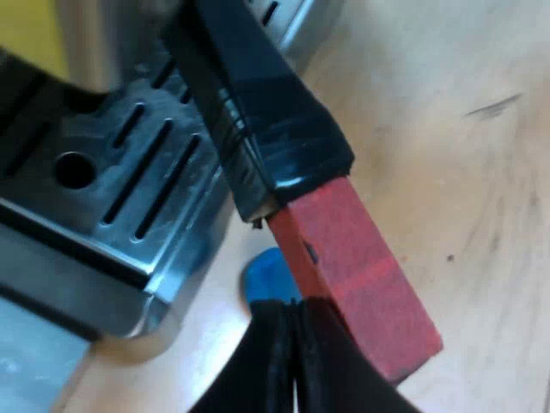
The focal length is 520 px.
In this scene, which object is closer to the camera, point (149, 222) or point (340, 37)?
point (149, 222)

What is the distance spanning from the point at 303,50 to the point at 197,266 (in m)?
0.15

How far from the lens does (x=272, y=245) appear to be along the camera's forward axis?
12.89 inches

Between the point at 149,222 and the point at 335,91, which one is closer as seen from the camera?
the point at 149,222

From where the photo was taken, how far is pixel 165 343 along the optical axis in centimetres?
26.7

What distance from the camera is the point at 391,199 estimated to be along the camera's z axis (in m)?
0.37

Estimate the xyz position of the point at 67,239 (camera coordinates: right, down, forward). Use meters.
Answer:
(-0.097, 0.009, 0.237)

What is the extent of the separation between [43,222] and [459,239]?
271 mm

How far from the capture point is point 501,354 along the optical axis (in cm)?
34.9

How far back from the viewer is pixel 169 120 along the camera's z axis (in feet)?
0.90

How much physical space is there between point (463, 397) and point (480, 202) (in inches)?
5.60

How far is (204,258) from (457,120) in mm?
248

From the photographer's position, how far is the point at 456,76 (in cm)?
43.1

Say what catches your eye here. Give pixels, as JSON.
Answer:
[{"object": "handle", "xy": [288, 146]}]

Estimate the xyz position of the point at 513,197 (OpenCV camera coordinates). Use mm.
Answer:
(176, -17, 400)

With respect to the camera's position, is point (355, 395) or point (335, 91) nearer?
point (355, 395)

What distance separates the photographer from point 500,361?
0.35m

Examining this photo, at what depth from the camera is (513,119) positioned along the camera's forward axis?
1.412ft
